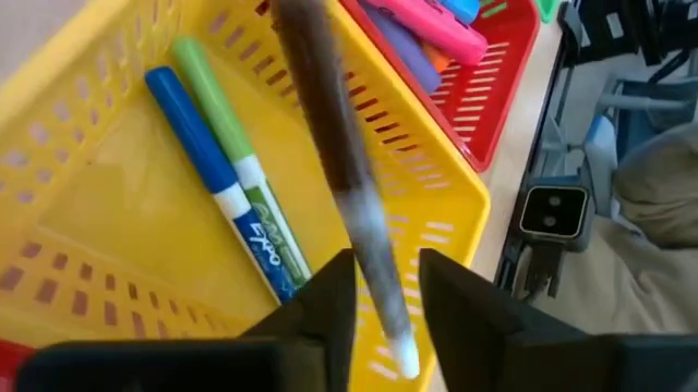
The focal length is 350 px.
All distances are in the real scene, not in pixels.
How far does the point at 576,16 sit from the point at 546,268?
282 millimetres

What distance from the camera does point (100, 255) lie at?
12.3cm

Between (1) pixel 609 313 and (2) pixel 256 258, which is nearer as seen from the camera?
(2) pixel 256 258

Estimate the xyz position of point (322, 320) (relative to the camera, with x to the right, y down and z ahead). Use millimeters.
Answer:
(-5, 22, 64)

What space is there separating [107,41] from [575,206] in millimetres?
301

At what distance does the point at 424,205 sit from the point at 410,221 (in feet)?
0.037

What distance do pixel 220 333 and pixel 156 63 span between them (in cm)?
10.7

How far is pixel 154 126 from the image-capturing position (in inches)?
5.18

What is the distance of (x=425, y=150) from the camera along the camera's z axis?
0.497 ft

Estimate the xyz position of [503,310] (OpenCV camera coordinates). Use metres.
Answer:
(0.028, 0.021, 0.066)

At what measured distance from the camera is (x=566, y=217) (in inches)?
10.68

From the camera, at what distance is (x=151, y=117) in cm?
13.1

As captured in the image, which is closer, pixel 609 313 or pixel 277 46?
pixel 277 46

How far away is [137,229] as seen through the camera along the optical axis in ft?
0.424

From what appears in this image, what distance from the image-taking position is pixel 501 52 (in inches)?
7.81

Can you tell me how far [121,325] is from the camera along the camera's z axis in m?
0.107

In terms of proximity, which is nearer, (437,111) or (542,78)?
(437,111)
